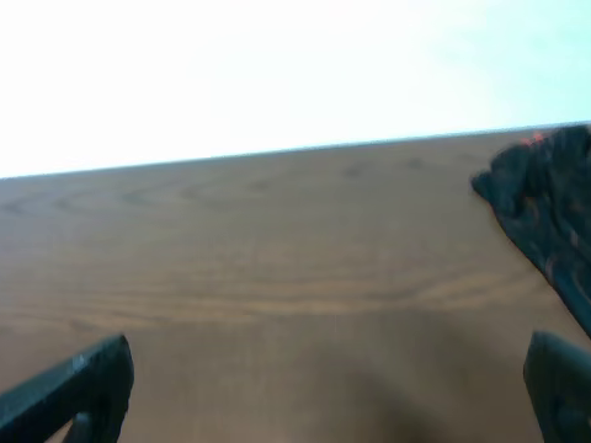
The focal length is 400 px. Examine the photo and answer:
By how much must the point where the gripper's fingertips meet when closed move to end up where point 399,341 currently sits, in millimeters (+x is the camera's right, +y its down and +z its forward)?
(82, 68, 241)

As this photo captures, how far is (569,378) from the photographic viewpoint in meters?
0.075

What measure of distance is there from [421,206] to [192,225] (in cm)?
28.9

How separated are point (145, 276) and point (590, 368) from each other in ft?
1.468

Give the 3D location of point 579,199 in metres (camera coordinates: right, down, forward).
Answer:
(0.316, -0.024, 0.419)

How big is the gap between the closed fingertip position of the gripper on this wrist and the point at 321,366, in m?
0.252

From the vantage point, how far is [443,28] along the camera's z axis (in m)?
0.524

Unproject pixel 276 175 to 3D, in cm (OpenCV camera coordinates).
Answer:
(-2.7, -6.8, 59.0)

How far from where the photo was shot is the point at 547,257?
37.3 cm

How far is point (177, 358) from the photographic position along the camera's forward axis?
362 millimetres

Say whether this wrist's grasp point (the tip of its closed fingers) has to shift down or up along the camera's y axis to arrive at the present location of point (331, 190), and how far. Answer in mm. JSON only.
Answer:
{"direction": "up", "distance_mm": 77}

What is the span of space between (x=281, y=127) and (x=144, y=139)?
0.224 metres

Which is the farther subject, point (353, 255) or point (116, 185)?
point (116, 185)

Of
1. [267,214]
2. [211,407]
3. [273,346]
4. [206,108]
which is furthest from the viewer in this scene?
[206,108]

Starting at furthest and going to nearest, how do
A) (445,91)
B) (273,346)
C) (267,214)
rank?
(445,91), (267,214), (273,346)

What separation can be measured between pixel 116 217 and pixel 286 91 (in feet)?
0.981

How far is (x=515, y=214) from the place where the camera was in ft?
1.404

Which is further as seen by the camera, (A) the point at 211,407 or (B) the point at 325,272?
(B) the point at 325,272

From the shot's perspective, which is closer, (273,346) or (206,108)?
(273,346)

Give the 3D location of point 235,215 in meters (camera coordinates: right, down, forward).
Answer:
(-0.076, -0.007, 0.524)

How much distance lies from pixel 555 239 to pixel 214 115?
491 millimetres

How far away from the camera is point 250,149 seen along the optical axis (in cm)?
65.5

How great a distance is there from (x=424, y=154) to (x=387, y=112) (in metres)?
0.087

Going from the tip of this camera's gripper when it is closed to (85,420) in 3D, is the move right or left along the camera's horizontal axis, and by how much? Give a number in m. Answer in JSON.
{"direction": "left", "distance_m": 0.050}

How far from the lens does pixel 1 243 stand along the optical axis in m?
0.561

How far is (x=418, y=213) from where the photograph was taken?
0.469m

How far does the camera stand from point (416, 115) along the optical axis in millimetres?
596
